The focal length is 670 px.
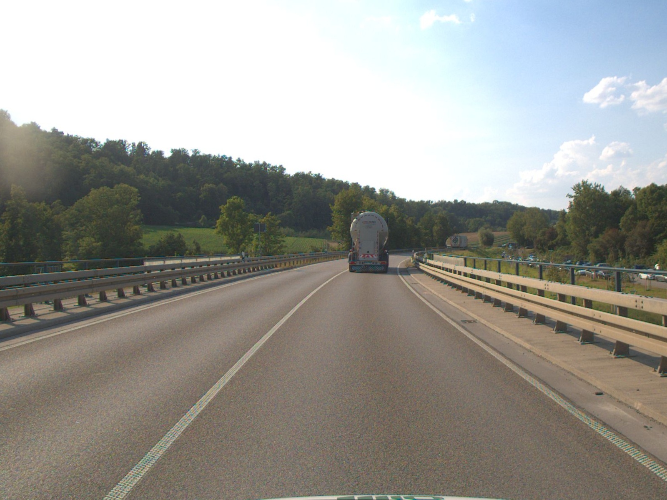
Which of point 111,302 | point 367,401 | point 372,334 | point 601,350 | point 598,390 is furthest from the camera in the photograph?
point 111,302

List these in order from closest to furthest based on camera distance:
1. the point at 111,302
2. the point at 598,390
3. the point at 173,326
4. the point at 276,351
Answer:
the point at 598,390, the point at 276,351, the point at 173,326, the point at 111,302

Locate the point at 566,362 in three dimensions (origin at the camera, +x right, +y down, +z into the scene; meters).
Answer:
(3.11, 1.44, 8.90)

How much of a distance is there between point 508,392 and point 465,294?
13938 millimetres

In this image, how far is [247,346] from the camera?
10651 millimetres

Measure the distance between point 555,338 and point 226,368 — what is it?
18.0 ft

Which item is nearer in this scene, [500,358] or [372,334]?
[500,358]

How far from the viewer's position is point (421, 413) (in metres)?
6.36

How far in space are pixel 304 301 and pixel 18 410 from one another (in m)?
13.4

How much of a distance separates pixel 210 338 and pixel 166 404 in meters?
4.88

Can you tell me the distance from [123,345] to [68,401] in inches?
151

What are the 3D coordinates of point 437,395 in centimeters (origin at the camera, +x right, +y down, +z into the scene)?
(113, 150, 725)

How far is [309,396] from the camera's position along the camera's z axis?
7.03 m

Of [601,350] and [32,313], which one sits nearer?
[601,350]

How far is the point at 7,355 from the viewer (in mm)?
9534

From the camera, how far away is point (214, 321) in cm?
1444

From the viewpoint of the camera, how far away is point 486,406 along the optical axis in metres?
6.66

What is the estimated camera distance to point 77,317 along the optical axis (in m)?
14.1

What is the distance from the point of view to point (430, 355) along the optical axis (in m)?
9.90

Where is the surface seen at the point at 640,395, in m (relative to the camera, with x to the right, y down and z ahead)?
(3.14, 1.41, 6.79)

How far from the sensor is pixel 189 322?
13972 mm

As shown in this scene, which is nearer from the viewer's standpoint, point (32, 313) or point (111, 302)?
point (32, 313)

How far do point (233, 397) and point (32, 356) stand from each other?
3.95 m
